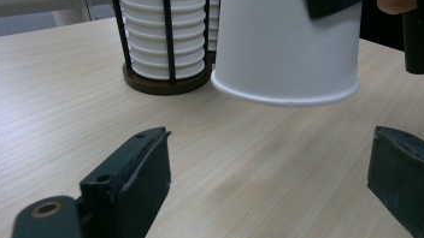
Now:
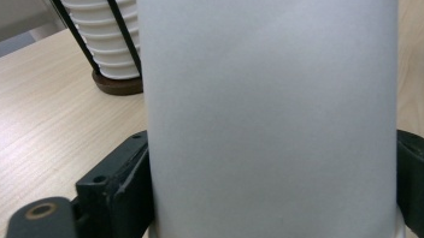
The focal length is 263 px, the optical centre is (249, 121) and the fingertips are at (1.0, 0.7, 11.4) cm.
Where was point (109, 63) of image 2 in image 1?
[143, 60]
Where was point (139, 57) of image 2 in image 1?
[175, 62]
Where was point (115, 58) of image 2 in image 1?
[150, 57]
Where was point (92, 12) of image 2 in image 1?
[144, 12]
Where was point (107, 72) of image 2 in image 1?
[139, 69]
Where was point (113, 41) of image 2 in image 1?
[155, 42]
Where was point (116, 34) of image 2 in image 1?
[160, 37]
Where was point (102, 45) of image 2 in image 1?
[143, 43]
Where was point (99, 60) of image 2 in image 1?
[134, 56]
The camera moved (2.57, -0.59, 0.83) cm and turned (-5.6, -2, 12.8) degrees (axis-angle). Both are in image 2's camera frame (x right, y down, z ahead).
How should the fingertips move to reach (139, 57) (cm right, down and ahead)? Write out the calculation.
Match in image 1: (175, 62)
Lens distortion: small
Corrected for the turn = (175, 62) rotated by (5.6, 2, -12.8) degrees = (169, 53)
Parallax in x = 169 − 139 = 30 px
Pixels from centre = 169 − 249 = -80 px
Depth = (focal length × move right − pixels from centre × move ahead) / parallax = (263 × 2.57 − (-80) × 0.83) / 30 = (675.91 − (-66.4)) / 30 = 742.31 / 30 = 24.7 cm
Right of the camera = (x − centre x) × depth / focal length = (139 − 249) × 24.7 / 263 = -10.3 cm
Down from the camera = (y − centre y) × depth / focal length = (57 − 121) × 24.7 / 263 = -6.0 cm
From the fingertips = (right, down, depth) − fingertips = (-10.3, -6.0, 24.7) − (1.0, 0.7, 11.4) = (-11.3, -6.7, 13.3) cm
Between the fingers? no
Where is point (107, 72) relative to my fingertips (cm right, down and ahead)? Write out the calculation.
Match in image 1: (139, 69)
Lens distortion: small
Corrected for the turn = (139, 69) rotated by (5.6, 2, -12.8) degrees = (136, 68)
Parallax in x = 136 − 107 = 29 px
Pixels from centre = 136 − 249 = -113 px
Depth = (focal length × move right − pixels from centre × move ahead) / parallax = (263 × 2.57 − (-113) × 0.83) / 29 = (675.91 − (-93.79)) / 29 = 769.7 / 29 = 26.5 cm
Right of the camera = (x − centre x) × depth / focal length = (107 − 249) × 26.5 / 263 = -14.3 cm
Down from the camera = (y − centre y) × depth / focal length = (72 − 121) × 26.5 / 263 = -4.9 cm
From the fingertips = (right, down, depth) − fingertips = (-14.3, -4.9, 26.5) − (1.0, 0.7, 11.4) = (-15.3, -5.6, 15.1) cm
Between the fingers? no
